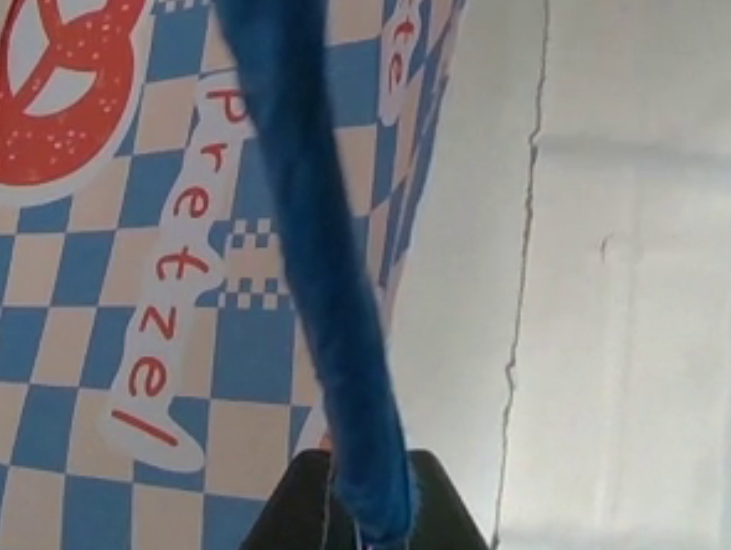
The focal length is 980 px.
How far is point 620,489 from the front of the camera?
22.2cm

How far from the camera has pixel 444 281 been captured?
235 millimetres

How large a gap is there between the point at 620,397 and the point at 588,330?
1.7cm

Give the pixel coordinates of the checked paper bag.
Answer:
(162, 209)

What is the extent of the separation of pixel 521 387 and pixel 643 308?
0.114 feet

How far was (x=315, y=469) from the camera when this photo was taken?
0.086 metres

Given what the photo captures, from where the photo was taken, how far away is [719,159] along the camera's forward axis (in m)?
0.240

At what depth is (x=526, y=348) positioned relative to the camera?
0.230 meters

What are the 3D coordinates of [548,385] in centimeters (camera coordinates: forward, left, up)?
(22.8, -4.2, -2.5)

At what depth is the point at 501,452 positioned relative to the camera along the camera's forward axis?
0.738 feet

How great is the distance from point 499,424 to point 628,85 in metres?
0.092

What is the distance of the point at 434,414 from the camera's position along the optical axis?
22.8cm

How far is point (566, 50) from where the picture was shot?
0.816 feet

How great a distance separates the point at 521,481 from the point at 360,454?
155 mm

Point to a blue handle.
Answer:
[286,11]

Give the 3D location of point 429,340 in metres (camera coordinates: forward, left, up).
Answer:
(0.232, -0.015, -0.015)
